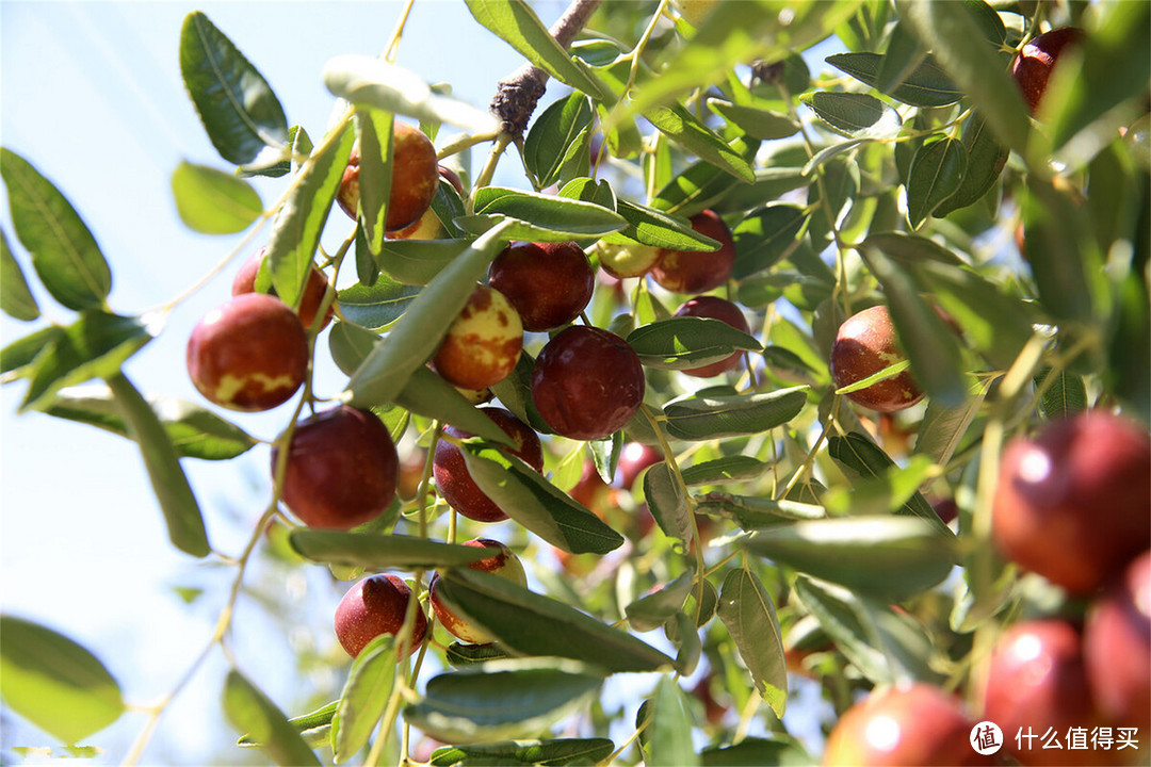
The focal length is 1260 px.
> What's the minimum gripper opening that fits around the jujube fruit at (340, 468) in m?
0.028
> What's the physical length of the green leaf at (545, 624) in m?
0.053
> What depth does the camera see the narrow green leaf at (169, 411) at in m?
0.279
